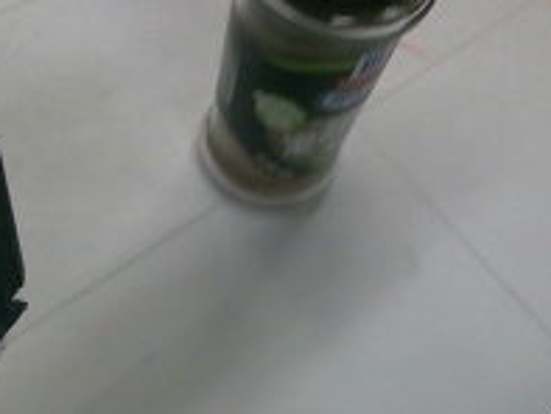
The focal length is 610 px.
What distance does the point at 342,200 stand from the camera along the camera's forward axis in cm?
18.5

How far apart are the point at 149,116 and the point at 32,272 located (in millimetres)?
58

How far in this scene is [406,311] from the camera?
172mm

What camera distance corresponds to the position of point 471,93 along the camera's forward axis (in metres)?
0.214

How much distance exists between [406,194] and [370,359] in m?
0.055

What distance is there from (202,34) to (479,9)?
0.109m

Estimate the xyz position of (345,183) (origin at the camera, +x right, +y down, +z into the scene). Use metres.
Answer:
(0.022, -0.007, 0.188)

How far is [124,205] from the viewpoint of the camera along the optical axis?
0.560 feet

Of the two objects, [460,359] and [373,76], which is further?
[460,359]

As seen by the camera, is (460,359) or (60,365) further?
(460,359)

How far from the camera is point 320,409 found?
15.5cm

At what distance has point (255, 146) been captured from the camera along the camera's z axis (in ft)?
0.499

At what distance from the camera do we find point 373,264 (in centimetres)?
17.7

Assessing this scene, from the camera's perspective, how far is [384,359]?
0.539ft

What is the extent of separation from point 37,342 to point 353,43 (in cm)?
10.4

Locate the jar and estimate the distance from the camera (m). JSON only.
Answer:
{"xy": [306, 71], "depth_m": 0.124}

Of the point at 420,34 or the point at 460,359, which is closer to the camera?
the point at 460,359

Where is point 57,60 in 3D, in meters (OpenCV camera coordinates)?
(-0.067, -0.045, 0.189)
